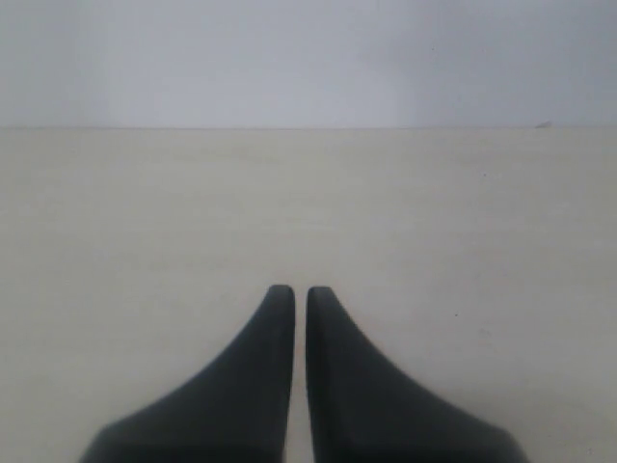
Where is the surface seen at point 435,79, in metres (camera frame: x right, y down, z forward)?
(0.168, -0.171, 0.623)

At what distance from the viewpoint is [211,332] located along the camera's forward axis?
1.171ft

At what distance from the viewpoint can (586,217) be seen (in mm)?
490

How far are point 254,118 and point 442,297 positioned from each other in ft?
1.210

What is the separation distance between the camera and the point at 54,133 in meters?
0.647

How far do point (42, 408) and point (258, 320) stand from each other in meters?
0.285

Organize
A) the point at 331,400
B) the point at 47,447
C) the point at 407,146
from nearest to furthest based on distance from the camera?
the point at 331,400 < the point at 47,447 < the point at 407,146

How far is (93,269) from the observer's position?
0.417m

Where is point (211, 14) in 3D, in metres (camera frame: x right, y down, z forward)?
(-0.111, -0.229, 0.560)

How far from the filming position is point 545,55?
0.612m

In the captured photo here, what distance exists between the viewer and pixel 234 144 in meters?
0.627

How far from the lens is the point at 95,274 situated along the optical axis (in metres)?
0.411

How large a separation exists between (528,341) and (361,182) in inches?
9.88

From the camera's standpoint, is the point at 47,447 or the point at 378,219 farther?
the point at 378,219

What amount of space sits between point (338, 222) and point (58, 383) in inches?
10.73

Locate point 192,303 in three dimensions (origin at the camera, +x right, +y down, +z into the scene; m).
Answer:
(-0.092, 0.075, 0.383)

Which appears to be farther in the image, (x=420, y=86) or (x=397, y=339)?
(x=420, y=86)

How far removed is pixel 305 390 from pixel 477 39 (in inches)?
23.24

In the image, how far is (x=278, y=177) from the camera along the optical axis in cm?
55.2

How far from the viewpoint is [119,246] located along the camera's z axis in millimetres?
443

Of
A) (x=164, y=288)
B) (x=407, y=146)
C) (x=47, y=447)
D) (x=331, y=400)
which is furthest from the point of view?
(x=407, y=146)

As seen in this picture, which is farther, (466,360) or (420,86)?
(420,86)

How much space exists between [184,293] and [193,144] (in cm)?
28.6
